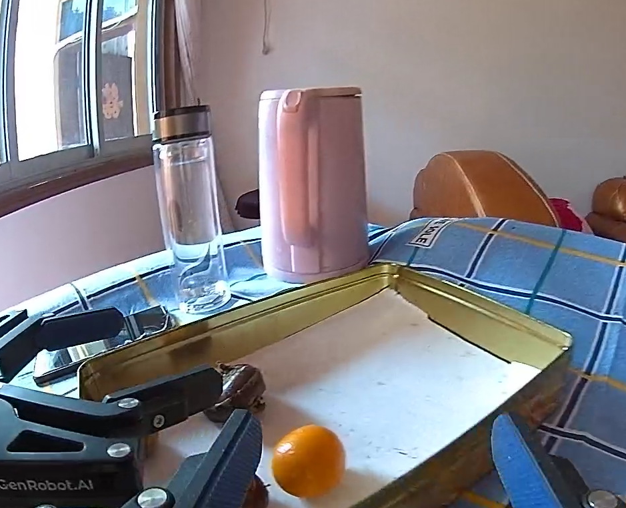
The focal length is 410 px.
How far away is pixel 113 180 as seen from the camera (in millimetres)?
1587

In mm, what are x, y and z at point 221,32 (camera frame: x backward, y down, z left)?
(-2365, -1455, 642)

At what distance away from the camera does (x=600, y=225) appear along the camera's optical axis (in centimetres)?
201.7

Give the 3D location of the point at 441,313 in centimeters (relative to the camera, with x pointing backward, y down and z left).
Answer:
(-33.7, 5.1, -11.0)

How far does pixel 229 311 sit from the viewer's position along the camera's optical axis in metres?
0.31

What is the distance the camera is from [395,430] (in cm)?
23.0

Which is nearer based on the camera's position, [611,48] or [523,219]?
[523,219]

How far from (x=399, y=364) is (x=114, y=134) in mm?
2071

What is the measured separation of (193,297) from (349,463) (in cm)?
28.2

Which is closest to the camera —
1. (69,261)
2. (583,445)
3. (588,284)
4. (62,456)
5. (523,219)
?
(62,456)

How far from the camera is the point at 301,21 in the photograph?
228.0cm

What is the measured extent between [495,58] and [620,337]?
7.952 ft

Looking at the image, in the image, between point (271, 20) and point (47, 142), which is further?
point (271, 20)

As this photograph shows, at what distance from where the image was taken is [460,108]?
2295 mm

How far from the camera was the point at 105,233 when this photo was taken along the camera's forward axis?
60.85 inches

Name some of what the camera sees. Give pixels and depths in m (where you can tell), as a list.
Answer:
- gold-rimmed tray (477, 304): 0.301 m
- glass bottle (191, 211)
- pink kettle (314, 191): 0.432 m

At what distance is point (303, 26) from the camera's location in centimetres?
228.9

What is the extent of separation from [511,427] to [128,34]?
8.105 ft
